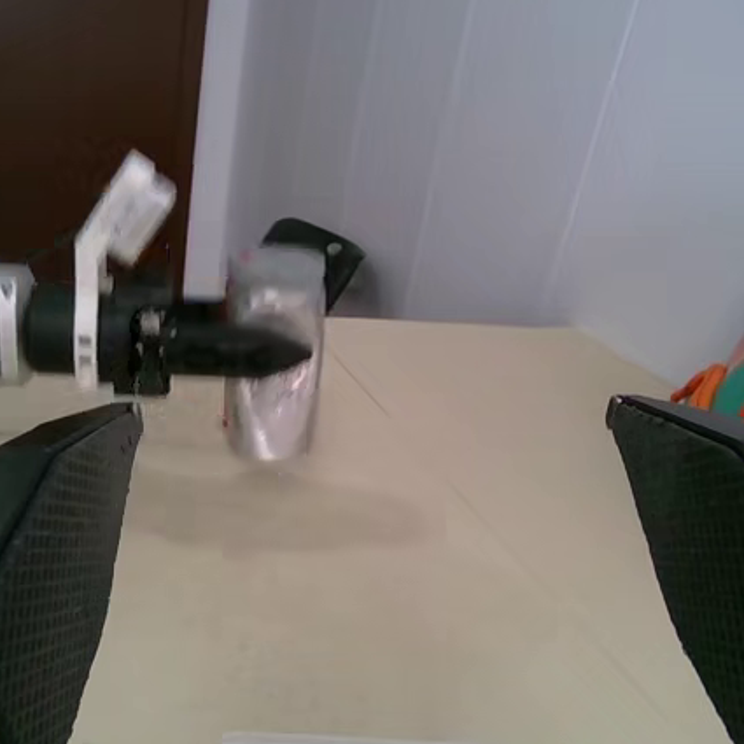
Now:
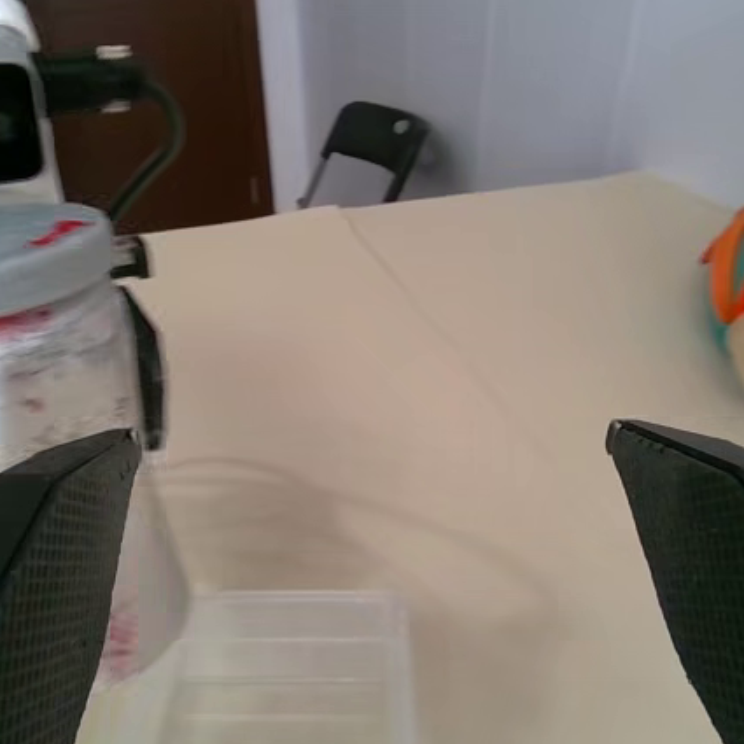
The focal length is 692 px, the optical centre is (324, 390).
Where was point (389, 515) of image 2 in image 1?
[417, 652]
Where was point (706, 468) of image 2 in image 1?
on the gripper
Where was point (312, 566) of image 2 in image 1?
[342, 709]
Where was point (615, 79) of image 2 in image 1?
[559, 243]
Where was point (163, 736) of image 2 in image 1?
out of view
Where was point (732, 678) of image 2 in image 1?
on the gripper
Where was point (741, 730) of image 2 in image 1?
on the gripper
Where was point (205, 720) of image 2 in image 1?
out of view
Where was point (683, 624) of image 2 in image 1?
on the gripper
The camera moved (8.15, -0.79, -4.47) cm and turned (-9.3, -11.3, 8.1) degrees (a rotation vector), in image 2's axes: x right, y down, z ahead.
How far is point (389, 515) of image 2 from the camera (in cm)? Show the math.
Match in image 1: (417, 652)
Lens distortion: small
Corrected for the turn = (417, 652) rotated by (9.3, 11.3, -8.1) degrees = (583, 515)
Shift in x = 583 − 389 = 194 px
Pixels from centre = 583 − 324 = 259 px
Depth = (focal length × move right − pixels from centre × move ahead) / shift = (692 × 8.15 − 259 × (-4.47)) / 194 = (5639.8 − (-1157.73)) / 194 = 6797.53 / 194 = 35.0 cm
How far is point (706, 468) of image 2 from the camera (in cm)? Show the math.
Match in image 1: it moves with the camera, so can't triangulate
Depth ≈ 7.8 cm
